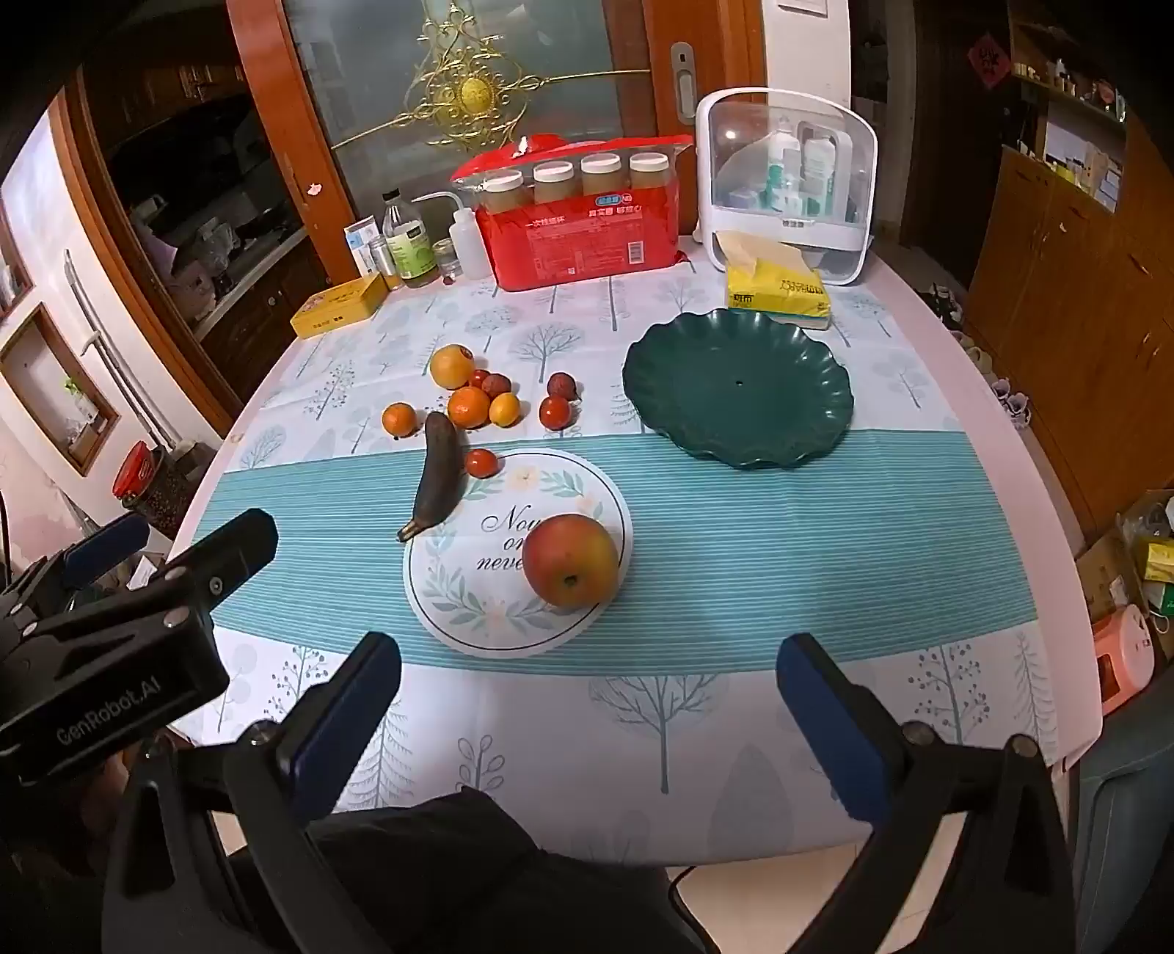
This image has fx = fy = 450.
I need the width of the red-yellow apple. Reply in plain English.

I'd put it at 6.7 cm.

Guess how far the yellow packet at (768,276) is from the lens. Reply in plain English.

Its depth is about 47.2 cm.

Which object has the greater depth, the red-yellow apple or the banana? Reply in plain English.

Probably the banana.

If I'm looking through this camera, how far away is the green leaf-shaped dish? Reply in plain English.

Estimated at 43.7 cm.

